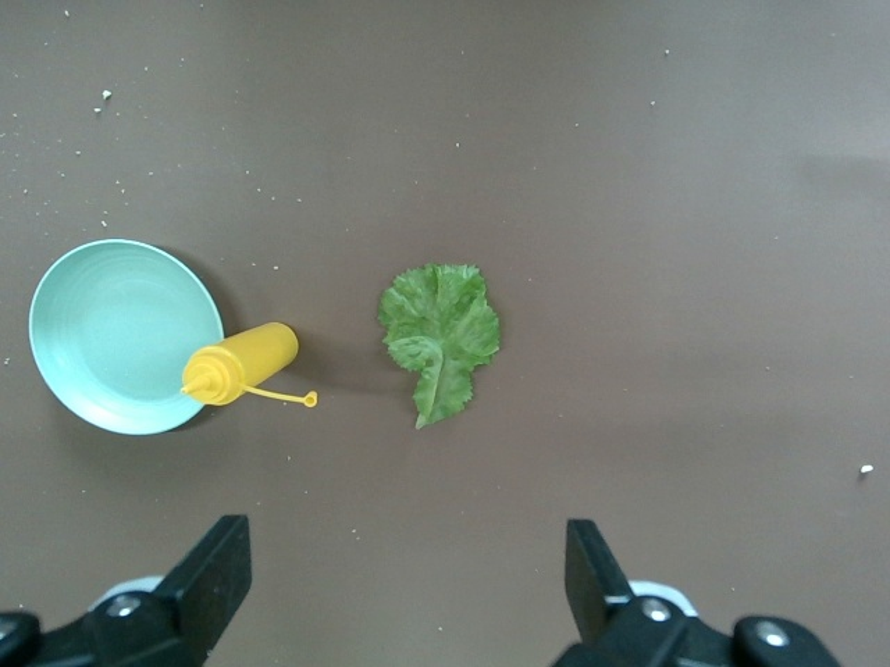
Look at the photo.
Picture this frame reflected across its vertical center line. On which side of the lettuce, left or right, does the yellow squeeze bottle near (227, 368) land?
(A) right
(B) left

A

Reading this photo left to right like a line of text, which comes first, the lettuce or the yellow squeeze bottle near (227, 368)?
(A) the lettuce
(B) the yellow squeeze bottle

B

